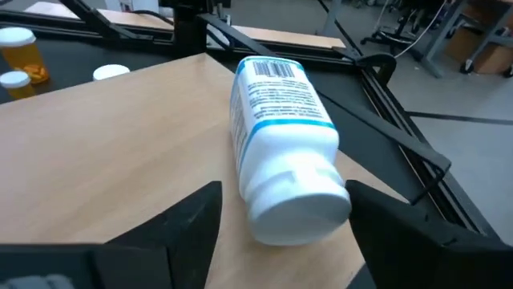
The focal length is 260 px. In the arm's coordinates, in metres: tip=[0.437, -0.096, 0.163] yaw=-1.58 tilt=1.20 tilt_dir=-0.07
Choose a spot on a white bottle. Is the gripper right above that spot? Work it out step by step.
White bottle: pixel (282, 144)
Spot straight below the gripper: (282, 189)
Offset right in the picture ≈ -0.005 m
Offset up in the picture ≈ 0.002 m
Picture right, in the arm's axes = (cos(yaw), sin(yaw)) = (cos(-1.58), sin(-1.58)) = (-0.009, -1.000)
Picture up, in the arm's axes = (-sin(yaw), cos(yaw)) = (1.000, -0.009)
Move = offset right * picture right + offset up * picture up = -0.005 * (-0.009, -1.000) + 0.002 * (1.000, -0.009) = (0.002, 0.005) m
Target = tip + move = (0.437, -0.096) + (0.002, 0.005) = (0.439, -0.091) m
Distance to move = sqrt(0.002^2 + 0.005^2) = 0.005 m
Lined up (within 0.02 m)? 0.005 < 0.02, so yes
